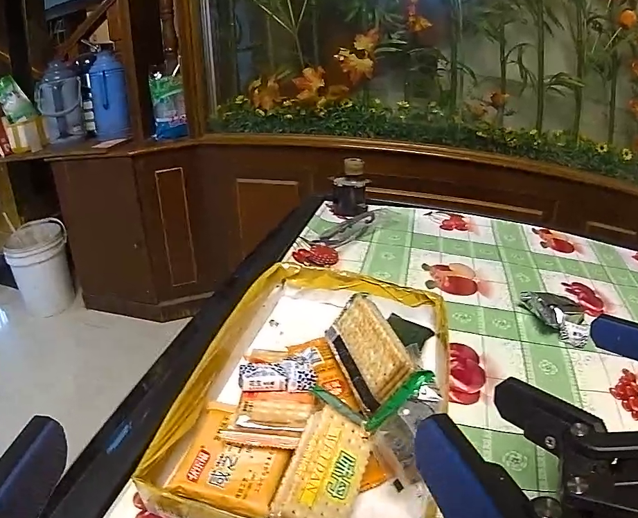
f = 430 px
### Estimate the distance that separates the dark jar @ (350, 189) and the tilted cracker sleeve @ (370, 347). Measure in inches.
Around 17.6 in

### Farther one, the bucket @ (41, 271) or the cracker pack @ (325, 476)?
The bucket

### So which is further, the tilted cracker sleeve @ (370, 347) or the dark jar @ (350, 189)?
The dark jar

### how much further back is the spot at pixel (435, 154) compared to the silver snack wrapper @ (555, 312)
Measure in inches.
Around 34.6 in

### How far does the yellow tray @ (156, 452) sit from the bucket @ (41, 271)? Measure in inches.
Around 67.5 in

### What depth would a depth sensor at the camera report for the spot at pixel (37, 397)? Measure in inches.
Around 48.1 in

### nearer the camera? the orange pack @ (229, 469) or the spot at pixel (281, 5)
The orange pack @ (229, 469)

